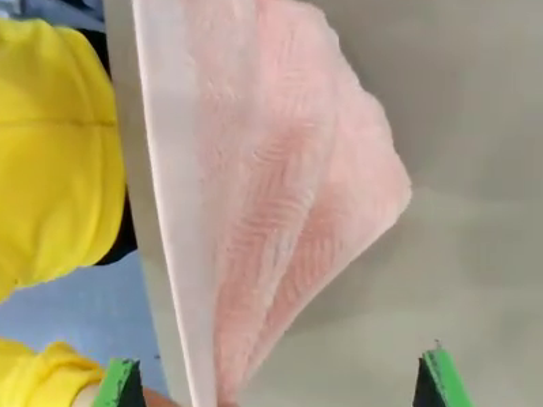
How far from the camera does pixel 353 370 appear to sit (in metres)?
0.587

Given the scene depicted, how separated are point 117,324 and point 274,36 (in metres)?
1.673

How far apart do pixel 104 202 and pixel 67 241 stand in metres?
0.083

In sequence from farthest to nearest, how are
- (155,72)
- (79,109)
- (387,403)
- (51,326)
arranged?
(51,326) → (79,109) → (387,403) → (155,72)

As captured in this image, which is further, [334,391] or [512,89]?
[334,391]

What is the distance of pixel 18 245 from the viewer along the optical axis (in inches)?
21.31

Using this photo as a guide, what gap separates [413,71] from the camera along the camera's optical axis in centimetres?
52.3

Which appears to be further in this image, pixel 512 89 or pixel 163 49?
pixel 512 89

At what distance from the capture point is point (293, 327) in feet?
2.002

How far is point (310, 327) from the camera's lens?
1.972 ft

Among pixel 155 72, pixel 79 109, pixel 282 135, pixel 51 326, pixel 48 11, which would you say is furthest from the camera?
pixel 51 326

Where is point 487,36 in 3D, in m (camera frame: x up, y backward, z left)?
(0.187, -0.488, -0.236)

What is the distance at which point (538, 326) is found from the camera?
50.1 cm

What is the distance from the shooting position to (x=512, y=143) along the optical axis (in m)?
0.493

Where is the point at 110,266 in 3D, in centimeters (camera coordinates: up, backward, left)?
(-23.4, -180.9, 61.4)

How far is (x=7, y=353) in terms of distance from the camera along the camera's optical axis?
1.229 feet

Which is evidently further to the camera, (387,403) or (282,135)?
(387,403)

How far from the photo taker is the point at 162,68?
22.0 centimetres

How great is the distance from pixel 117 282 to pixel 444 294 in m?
1.503

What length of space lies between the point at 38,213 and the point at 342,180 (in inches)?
14.63

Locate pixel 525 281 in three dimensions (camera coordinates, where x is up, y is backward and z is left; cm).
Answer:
(-8.5, -50.2, -28.7)

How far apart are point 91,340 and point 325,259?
178.3 cm

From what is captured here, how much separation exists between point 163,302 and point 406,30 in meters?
0.478
